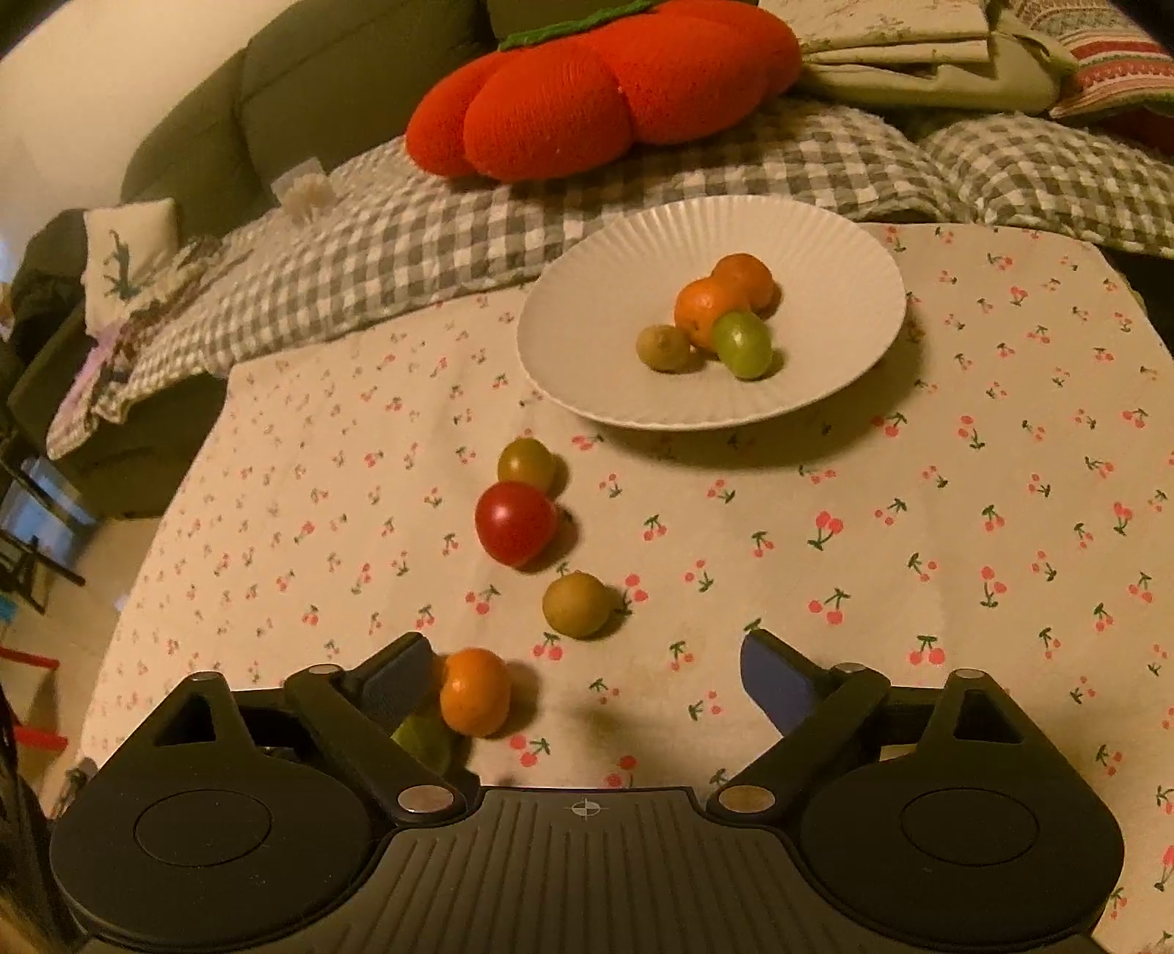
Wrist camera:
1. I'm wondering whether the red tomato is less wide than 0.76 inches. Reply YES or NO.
NO
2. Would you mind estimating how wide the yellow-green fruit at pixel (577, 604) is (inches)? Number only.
1.1
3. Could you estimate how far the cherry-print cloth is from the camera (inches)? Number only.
7.6
